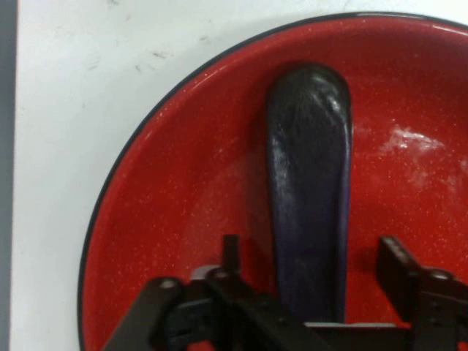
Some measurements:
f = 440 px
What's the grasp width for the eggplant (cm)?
Somewhere near 3.4 cm.
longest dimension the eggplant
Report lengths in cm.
It measures roughly 11.3 cm.
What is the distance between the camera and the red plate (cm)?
22.7 cm from the camera.
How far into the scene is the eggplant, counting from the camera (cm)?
It's roughly 19.2 cm from the lens.
